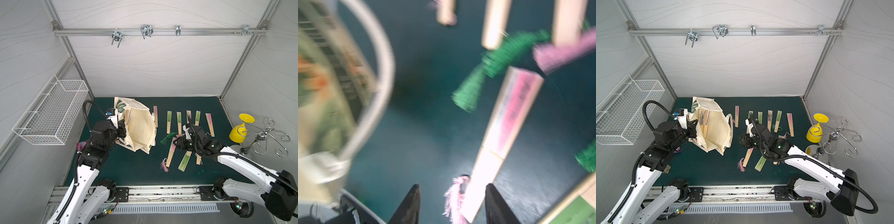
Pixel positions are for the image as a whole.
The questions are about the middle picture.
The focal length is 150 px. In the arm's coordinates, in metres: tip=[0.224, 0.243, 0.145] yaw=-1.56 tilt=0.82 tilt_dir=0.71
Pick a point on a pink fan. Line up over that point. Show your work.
Pink fan: at (509, 112)
Going straight down, the gripper lands at: (503, 161)
Gap right in the picture ≈ 0.011 m
Gap up in the picture ≈ 0.062 m
Picture right, in the arm's axes = (cos(yaw), sin(yaw)) = (cos(-1.56), sin(-1.56)) = (0.011, -1.000)
Picture up, in the arm's axes = (-sin(yaw), cos(yaw)) = (1.000, 0.011)
Move = gap right × picture right + gap up × picture up = 0.011 × (0.011, -1.000) + 0.062 × (1.000, 0.011) = (0.062, -0.010) m
New position = tip + move = (0.224, 0.243) + (0.062, -0.010) = (0.286, 0.233) m
Length of the move = √(0.062² + (-0.010)²) = 0.063 m
Lined up to begin with (within 0.02 m)? 0.063 ≥ 0.02, so no
